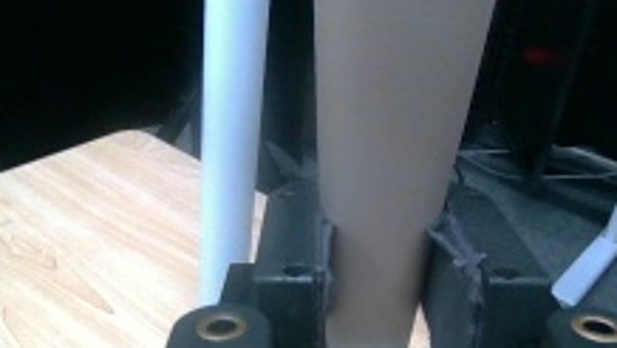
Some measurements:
point 165,137 depth estimate = 1.68 meters
Euclidean distance point 298,222 to point 165,137 = 1.64 meters
lens-to-point 612,108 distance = 1.90 meters
point 592,77 or point 298,222 in front = point 298,222
point 391,60 camera range = 0.08 meters
